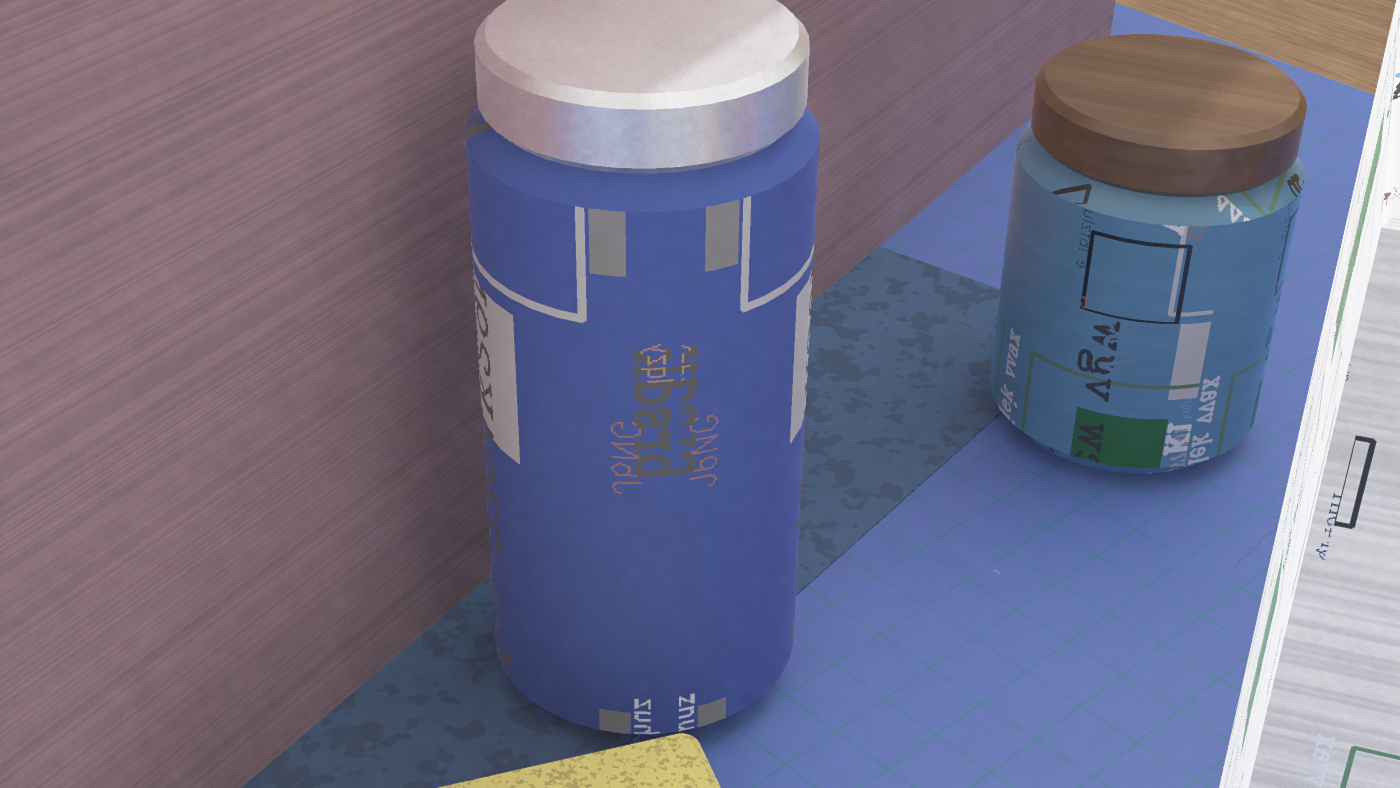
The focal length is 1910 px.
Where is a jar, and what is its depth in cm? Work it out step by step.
Location: (1146, 250)
Opposite edges: (1099, 468), (1185, 37)
Size in the image = √((1185 − 1099)² + (468 − 37)²) = 439 px
Real size ≈ 10.9 cm
Distance from the camera = focal length × real size / size in the image = 1910 × 10.9 / 439 = 47.4 cm
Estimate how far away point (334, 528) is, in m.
0.389
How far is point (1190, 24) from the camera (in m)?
2.599
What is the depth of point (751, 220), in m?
0.336
